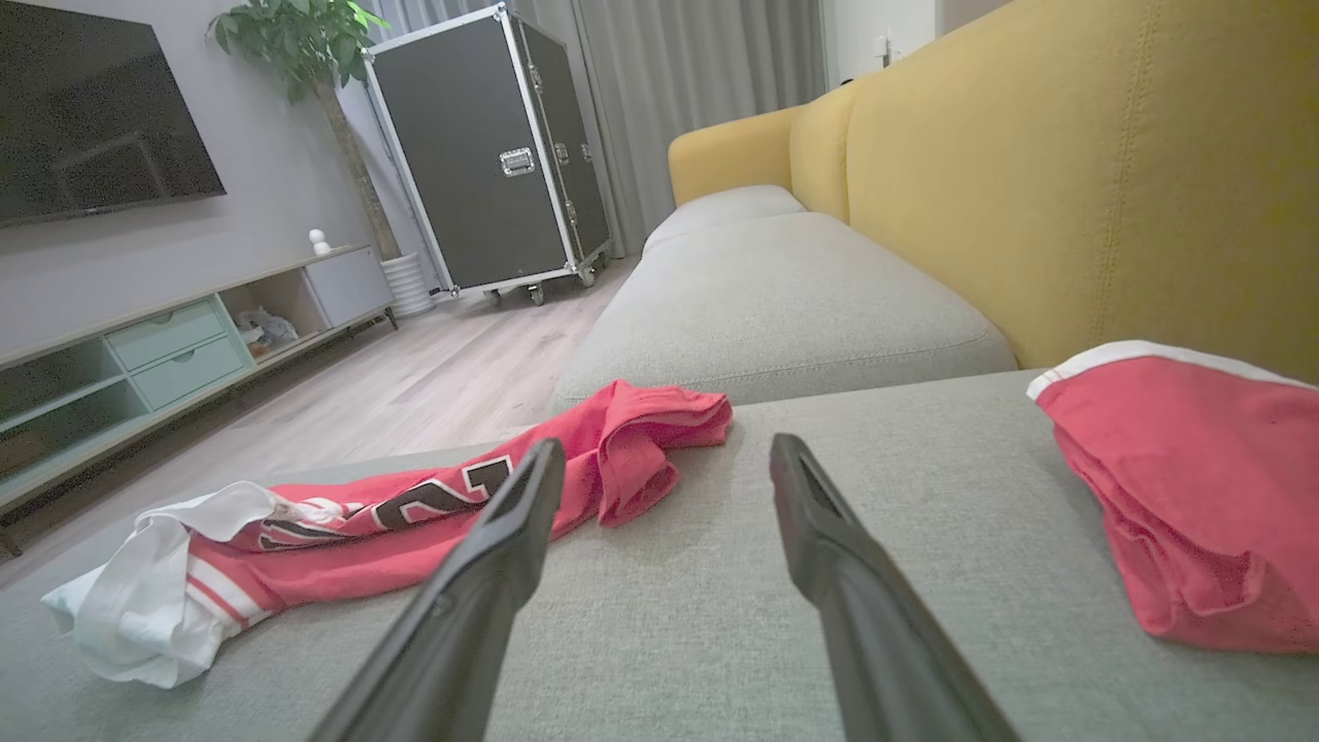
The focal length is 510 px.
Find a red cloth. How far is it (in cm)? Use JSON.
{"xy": [259, 573], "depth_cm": 28.3}
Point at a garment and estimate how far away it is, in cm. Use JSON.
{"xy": [1183, 426], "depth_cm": 20.9}
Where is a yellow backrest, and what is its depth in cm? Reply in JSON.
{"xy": [1083, 171], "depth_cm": 44.7}
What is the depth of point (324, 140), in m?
2.957
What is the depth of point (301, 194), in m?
2.759
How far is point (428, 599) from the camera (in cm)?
6.9
